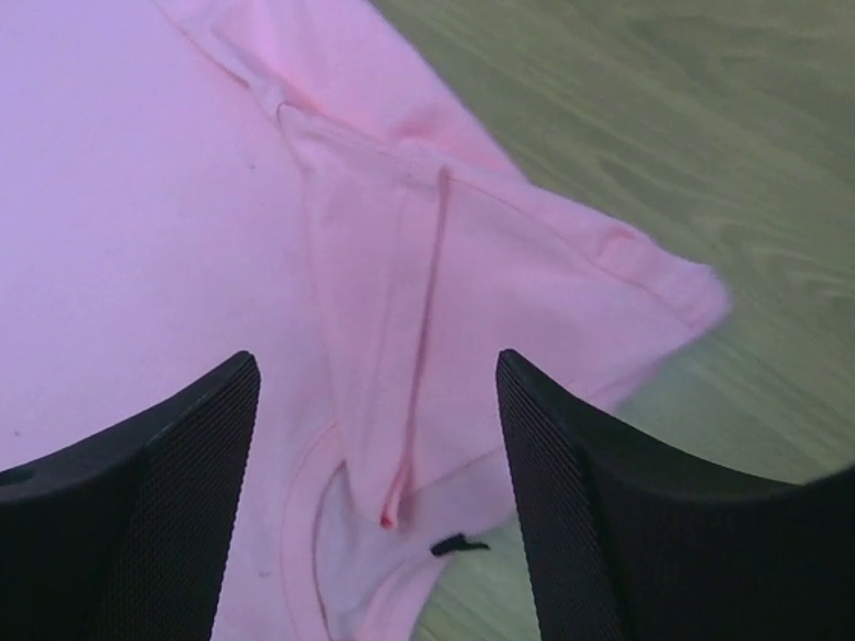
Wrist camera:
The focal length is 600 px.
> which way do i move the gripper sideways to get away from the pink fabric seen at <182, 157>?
Right.
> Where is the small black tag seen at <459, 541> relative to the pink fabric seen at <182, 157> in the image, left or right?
Right.
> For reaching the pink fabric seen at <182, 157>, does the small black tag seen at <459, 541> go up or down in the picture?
Up.
